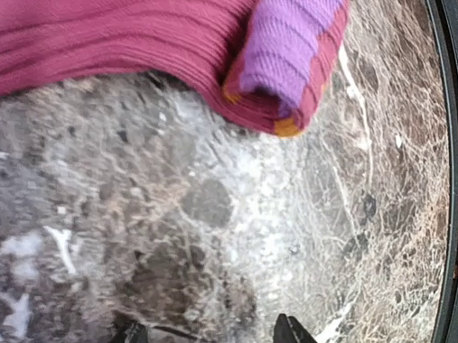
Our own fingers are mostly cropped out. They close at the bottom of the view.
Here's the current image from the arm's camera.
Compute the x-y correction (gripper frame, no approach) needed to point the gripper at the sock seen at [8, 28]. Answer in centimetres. Left 6.7 centimetres, up 9.6 centimetres.
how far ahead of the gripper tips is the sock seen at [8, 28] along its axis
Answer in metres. 0.029 metres.
